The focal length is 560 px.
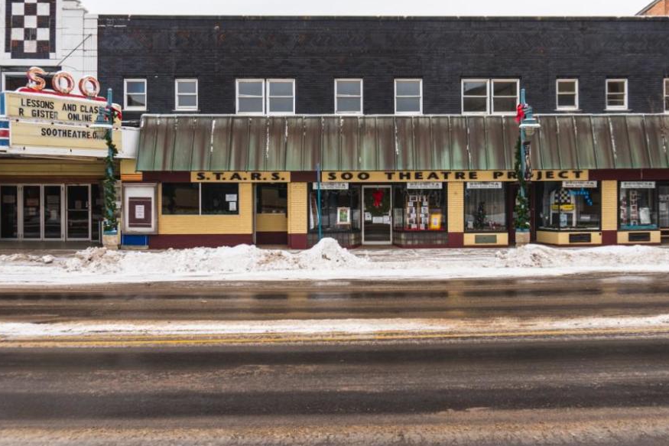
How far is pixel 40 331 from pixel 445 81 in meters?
15.9

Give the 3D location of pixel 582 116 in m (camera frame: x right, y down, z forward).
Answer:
(9.13, -3.90, 19.66)

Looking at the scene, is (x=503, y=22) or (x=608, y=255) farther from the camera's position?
(x=503, y=22)

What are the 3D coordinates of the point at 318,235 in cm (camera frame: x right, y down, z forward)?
(-55, 42, 2032)

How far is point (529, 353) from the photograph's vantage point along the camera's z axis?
7059 mm

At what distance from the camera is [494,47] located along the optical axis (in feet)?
65.9

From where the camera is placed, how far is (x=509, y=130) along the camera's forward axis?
19.6 metres

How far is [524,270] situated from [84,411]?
11.9 m

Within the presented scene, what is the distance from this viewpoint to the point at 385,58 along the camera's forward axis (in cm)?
2029

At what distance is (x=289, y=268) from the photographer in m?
15.5

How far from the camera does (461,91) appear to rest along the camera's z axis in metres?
20.2

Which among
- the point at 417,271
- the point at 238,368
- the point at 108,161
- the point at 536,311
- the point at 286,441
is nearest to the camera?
the point at 286,441

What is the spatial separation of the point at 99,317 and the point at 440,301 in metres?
6.10

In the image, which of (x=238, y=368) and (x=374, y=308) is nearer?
(x=238, y=368)

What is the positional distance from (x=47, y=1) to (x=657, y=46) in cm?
2245

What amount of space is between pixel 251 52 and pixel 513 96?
32.3ft

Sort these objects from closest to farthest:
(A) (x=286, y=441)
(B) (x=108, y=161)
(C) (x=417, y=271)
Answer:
(A) (x=286, y=441), (C) (x=417, y=271), (B) (x=108, y=161)

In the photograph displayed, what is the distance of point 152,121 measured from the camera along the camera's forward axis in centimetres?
2028

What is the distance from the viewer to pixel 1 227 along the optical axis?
22.9 m

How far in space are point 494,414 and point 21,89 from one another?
17.9 metres

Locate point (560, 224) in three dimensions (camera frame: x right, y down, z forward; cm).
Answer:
(833, 5, 2002)

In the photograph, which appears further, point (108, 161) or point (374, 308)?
point (108, 161)

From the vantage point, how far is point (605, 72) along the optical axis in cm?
1993
